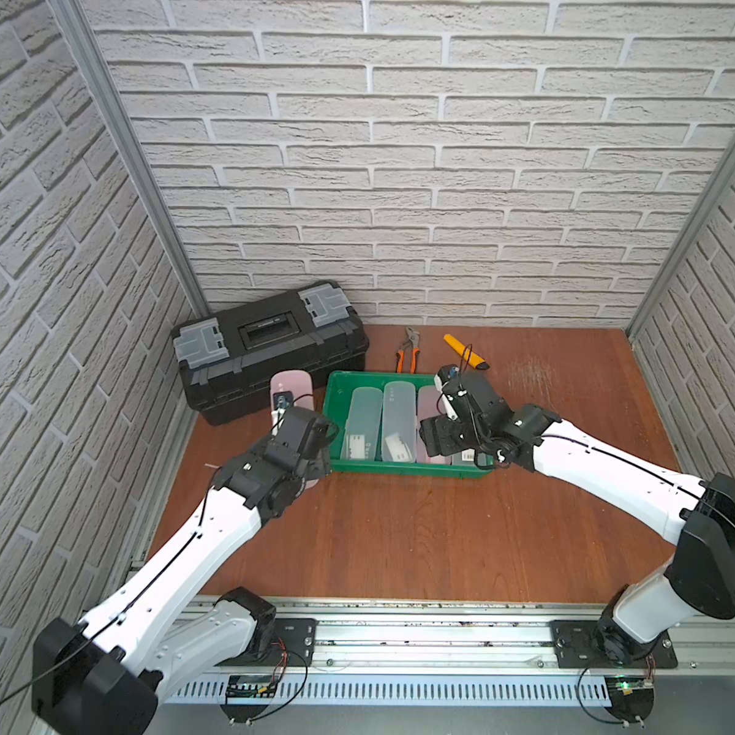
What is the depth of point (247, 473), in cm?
53.9
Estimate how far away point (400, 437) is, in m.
0.969
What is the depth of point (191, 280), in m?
1.113
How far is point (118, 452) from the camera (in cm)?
87.3
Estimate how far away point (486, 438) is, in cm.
61.6
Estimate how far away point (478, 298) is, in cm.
119.7
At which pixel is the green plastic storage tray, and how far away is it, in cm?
(337, 385), 106.9 cm
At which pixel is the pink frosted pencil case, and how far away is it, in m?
(300, 383), 0.830 m
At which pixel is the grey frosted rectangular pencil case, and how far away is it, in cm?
(468, 456), 92.7 cm
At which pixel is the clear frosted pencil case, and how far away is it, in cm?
(359, 442), 98.5 cm
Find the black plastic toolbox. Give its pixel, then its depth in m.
(228, 361), 0.928 m
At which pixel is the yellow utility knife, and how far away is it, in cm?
(474, 359), 115.4 cm
